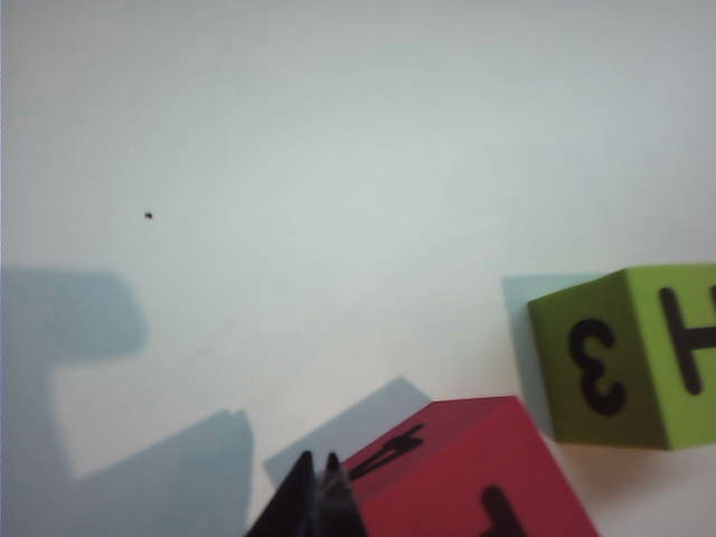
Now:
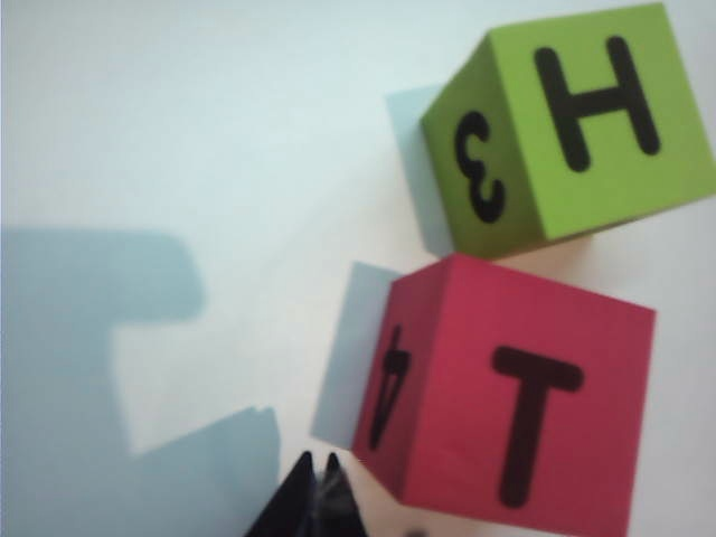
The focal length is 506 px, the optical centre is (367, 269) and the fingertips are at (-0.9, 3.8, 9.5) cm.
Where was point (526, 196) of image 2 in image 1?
[651, 407]
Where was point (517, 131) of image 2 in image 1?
[647, 352]
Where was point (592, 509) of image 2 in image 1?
out of view
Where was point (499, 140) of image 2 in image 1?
[624, 352]
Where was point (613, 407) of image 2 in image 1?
out of view
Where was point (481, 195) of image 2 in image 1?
[596, 389]
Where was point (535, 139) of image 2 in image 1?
[660, 361]
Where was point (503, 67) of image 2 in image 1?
[637, 298]
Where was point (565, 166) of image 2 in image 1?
[683, 388]
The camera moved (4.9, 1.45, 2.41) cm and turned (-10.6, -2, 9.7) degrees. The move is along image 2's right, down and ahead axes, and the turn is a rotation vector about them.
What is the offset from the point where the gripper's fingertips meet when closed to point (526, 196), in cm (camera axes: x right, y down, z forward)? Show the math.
In image 1: (651, 407)
Lens distortion: small
With the camera's turn undone = (651, 407) rotated by (10.6, 2, -9.7) degrees = (679, 262)
Disparity in x = 679 - 526 = 153 px
Pixels from centre = 679 - 367 = 312 px
Depth = (focal length * move right - pixels from centre * move ahead) / disparity = (506 * 4.9 - 312 * 2.41) / 153 = (2479.4 - 751.92) / 153 = 1727.48 / 153 = 11.3 cm
Right of the camera = (x - centre x) * depth / focal length = (526 - 367) * 11.3 / 506 = 3.6 cm
Down from the camera = (y - centre y) * depth / focal length = (196 - 269) * 11.3 / 506 = -1.6 cm
From the fingertips = (right, down, depth) - fingertips = (3.6, -1.6, 11.3) - (-0.9, 3.8, 9.5) = (4.5, -5.4, 1.8) cm
Between the fingers? no
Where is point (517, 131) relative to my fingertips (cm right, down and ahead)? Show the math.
In image 1: (647, 352)
Lens distortion: small
With the camera's turn undone = (647, 352) rotated by (10.6, 2, -9.7) degrees = (671, 208)
Disparity in x = 671 - 517 = 154 px
Pixels from centre = 671 - 367 = 304 px
Depth = (focal length * move right - pixels from centre * move ahead) / disparity = (506 * 4.9 - 304 * 2.41) / 154 = (2479.4 - 732.64) / 154 = 1746.76 / 154 = 11.3 cm
Right of the camera = (x - centre x) * depth / focal length = (517 - 367) * 11.3 / 506 = 3.3 cm
Down from the camera = (y - centre y) * depth / focal length = (131 - 269) * 11.3 / 506 = -3.1 cm
From the fingertips = (right, down, depth) - fingertips = (3.3, -3.1, 11.3) - (-0.9, 3.8, 9.5) = (4.2, -6.9, 1.8) cm
Between the fingers? no
